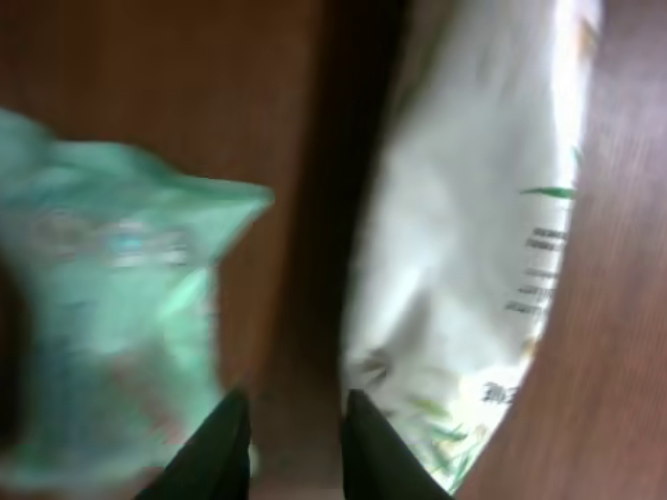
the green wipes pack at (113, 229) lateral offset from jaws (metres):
0.05 left
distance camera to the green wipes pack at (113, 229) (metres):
0.13
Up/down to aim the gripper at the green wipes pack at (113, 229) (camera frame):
up
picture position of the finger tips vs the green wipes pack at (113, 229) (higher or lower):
lower
